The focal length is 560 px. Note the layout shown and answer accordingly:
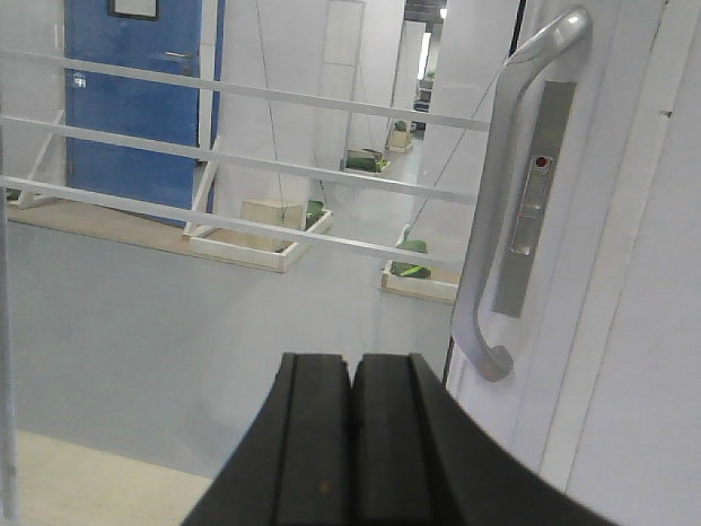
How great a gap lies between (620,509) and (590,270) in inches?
9.89

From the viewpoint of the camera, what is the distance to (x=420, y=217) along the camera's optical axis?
52.5cm

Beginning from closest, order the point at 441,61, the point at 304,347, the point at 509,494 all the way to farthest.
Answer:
the point at 509,494 → the point at 441,61 → the point at 304,347

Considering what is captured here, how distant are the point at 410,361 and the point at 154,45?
52.1cm

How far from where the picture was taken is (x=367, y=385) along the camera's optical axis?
102 millimetres

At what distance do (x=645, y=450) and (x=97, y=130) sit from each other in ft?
2.053

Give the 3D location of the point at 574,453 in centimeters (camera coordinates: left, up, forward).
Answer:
(-22.0, -18.8, 56.3)

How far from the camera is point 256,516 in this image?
72mm

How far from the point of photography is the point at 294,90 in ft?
1.684

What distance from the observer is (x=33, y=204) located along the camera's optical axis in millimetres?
610

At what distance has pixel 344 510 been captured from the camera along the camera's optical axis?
0.242 feet

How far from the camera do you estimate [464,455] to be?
0.083 m

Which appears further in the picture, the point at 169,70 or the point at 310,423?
the point at 169,70

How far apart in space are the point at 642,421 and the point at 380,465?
545 mm

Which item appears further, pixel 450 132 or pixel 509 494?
pixel 450 132

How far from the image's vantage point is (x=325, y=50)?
1.654 ft

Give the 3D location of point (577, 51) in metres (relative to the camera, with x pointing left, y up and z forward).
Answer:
(-0.184, 0.173, 0.453)

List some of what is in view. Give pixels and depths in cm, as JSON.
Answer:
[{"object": "curved grey pull handle", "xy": [484, 243], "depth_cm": 46.9}]
